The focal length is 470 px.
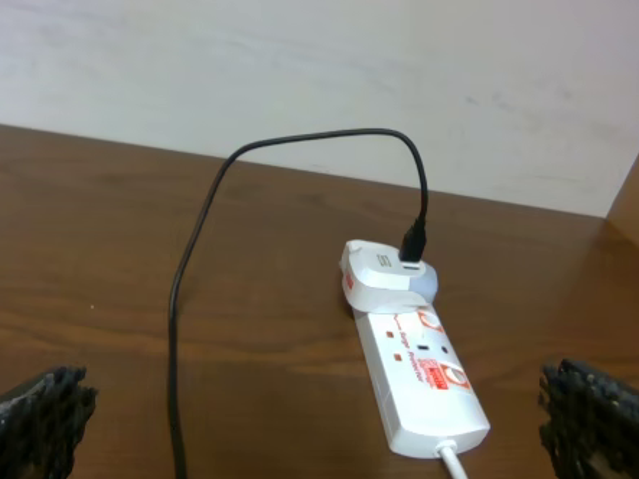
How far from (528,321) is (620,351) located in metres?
0.083

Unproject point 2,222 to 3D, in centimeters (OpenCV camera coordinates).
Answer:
(-27.6, -1.4, 39.5)

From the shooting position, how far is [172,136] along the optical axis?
0.582 m

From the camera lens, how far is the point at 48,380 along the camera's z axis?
8.6cm

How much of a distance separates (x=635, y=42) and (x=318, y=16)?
1.314 ft

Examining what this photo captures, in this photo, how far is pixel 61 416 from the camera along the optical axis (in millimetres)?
85

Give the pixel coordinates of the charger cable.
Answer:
(173, 313)

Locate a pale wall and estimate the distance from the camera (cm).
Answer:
(279, 52), 54.5 cm

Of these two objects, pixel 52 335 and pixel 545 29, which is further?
pixel 545 29

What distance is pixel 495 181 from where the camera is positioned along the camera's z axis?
674mm

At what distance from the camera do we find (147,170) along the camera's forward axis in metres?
0.532

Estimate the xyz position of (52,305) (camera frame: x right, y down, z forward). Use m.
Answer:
(-0.191, 0.047, 0.328)

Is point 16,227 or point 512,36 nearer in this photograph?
point 16,227

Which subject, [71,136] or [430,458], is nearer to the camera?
[430,458]

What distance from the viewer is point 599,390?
0.083 metres

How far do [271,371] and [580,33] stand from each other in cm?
55.6

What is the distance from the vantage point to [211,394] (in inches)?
11.51

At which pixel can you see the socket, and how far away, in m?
(426, 377), 0.311 m

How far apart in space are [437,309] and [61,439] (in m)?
0.370

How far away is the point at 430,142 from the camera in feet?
2.073
